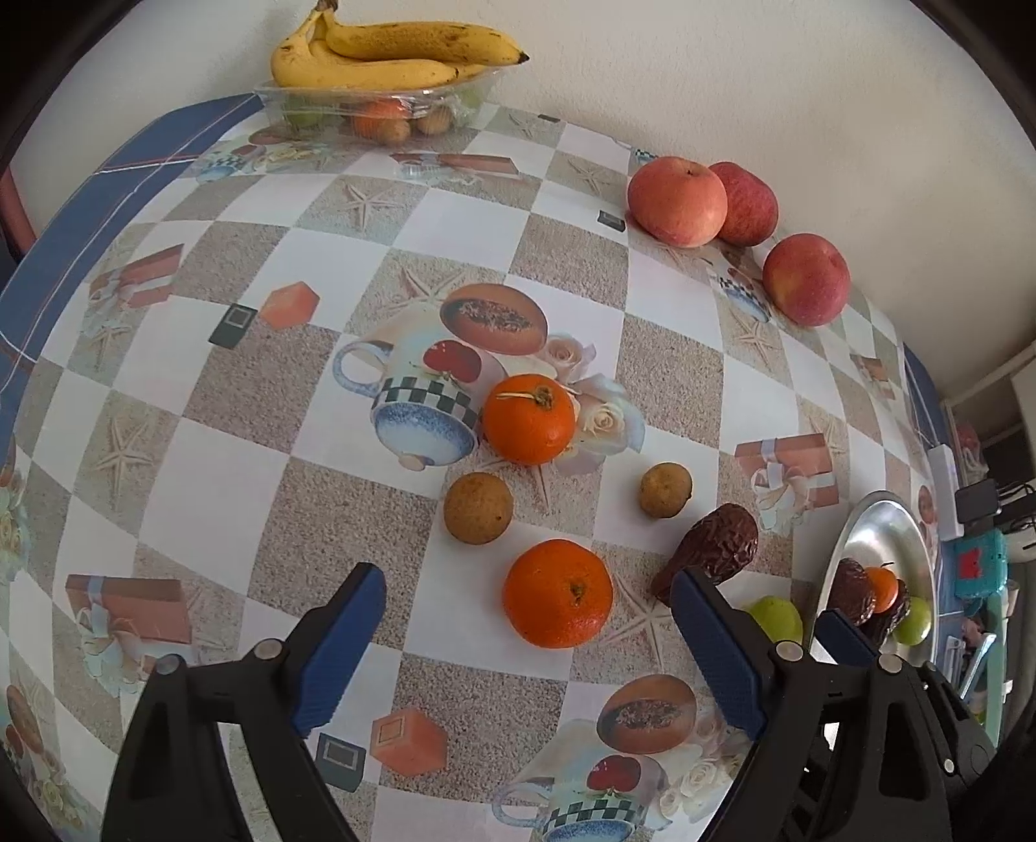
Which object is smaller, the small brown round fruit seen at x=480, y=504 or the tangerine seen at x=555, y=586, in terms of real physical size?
small brown round fruit

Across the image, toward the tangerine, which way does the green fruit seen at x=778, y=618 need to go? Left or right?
left

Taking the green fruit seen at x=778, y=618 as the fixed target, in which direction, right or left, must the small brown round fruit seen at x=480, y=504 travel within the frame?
right

